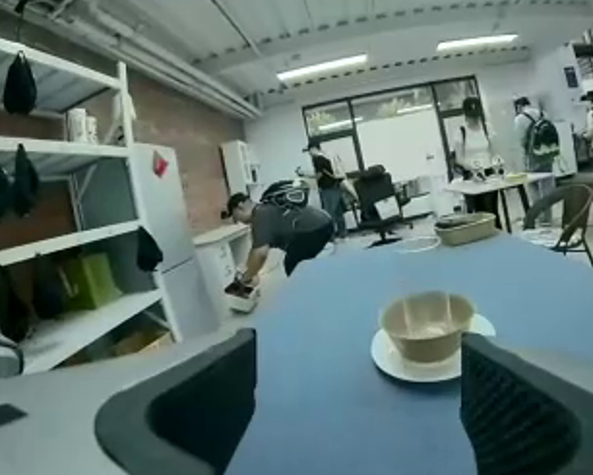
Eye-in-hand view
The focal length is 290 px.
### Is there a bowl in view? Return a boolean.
true

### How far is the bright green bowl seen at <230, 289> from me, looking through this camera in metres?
not in the image

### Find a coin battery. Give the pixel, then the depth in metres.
not in view

